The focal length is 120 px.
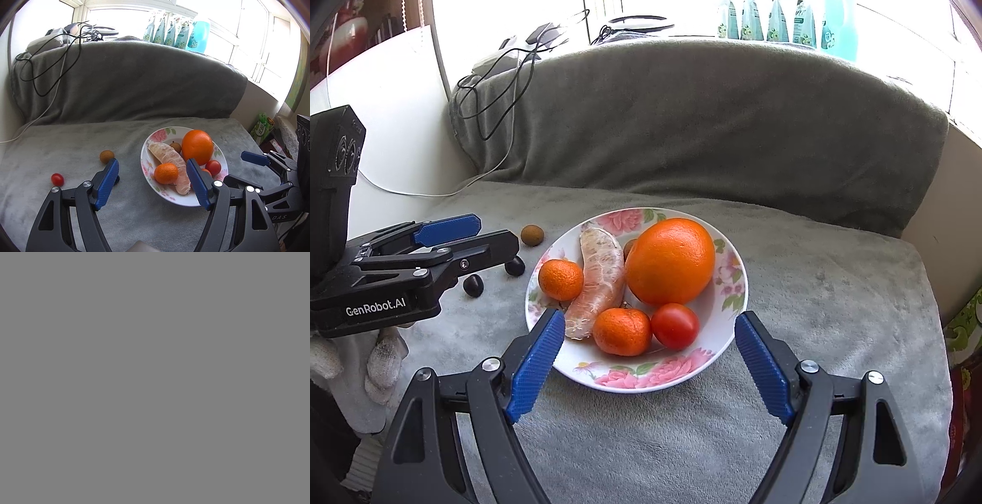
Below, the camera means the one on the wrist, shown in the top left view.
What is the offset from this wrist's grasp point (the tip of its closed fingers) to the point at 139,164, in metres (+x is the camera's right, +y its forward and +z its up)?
(-0.025, 0.088, -0.034)

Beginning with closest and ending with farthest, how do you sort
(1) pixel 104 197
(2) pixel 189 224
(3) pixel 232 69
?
(1) pixel 104 197
(2) pixel 189 224
(3) pixel 232 69

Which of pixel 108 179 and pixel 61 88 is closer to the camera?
pixel 108 179

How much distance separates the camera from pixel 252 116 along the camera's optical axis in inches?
20.64

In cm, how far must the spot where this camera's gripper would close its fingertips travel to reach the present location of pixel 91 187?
7.5

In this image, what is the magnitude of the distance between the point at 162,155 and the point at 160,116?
0.541 feet

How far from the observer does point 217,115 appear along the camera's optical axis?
42.2 centimetres

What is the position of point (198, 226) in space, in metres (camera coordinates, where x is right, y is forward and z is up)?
(0.075, 0.135, -0.159)

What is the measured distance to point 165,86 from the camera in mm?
301

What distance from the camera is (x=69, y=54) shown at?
0.584 ft

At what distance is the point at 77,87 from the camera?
0.237 metres

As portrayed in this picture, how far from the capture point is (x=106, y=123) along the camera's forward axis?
0.932 feet

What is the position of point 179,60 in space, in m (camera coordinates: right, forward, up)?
(0.068, 0.259, 0.171)

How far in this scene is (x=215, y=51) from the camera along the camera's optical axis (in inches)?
38.19

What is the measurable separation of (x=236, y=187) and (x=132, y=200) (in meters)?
0.152

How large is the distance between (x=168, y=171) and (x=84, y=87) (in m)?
0.261

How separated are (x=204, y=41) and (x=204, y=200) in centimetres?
70.1

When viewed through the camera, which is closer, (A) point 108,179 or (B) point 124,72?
(A) point 108,179

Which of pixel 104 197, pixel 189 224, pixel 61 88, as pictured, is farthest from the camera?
pixel 61 88

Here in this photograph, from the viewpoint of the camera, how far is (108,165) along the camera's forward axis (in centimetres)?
9.9

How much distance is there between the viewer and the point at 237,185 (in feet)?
0.337

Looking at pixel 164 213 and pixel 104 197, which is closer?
pixel 104 197

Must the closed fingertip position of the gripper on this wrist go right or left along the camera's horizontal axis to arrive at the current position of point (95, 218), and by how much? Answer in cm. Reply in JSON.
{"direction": "left", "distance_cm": 3.1}

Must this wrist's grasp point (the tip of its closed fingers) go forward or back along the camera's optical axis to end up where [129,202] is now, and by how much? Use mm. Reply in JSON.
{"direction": "forward", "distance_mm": 31}

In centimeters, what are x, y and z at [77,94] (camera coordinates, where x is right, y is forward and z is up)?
(-19.1, 24.8, 8.5)

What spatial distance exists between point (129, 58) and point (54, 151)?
0.264 meters

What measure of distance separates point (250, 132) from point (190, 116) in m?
0.611
